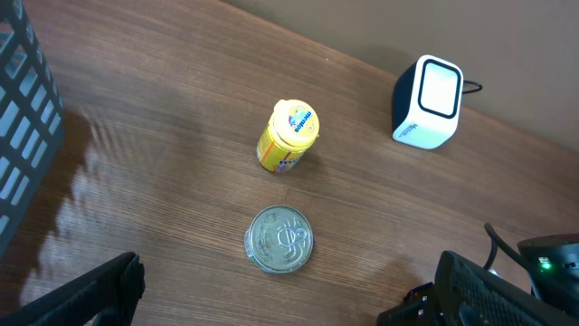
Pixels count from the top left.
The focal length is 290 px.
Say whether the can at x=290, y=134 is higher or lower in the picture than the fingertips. higher
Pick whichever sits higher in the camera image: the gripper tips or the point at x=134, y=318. the gripper tips
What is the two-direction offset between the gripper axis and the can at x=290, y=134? right by 0.1 cm and down by 3.7 cm
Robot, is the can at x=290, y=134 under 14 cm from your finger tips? no
